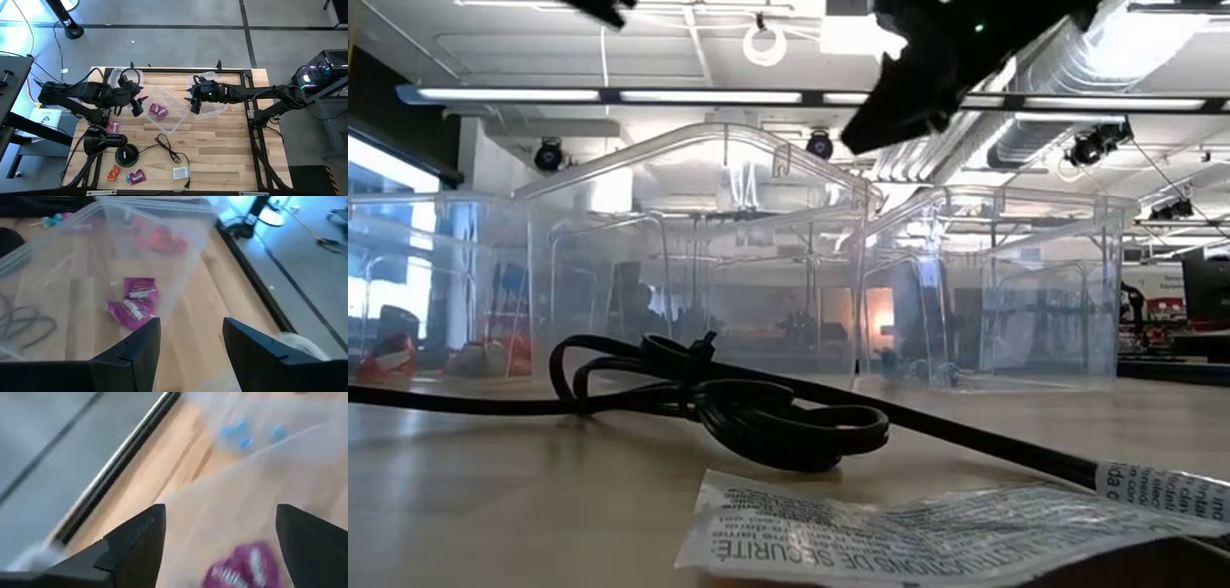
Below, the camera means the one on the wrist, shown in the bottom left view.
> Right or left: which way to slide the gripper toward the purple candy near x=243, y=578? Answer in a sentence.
Horizontally, the purple candy near x=243, y=578 is offset from the gripper to the right.
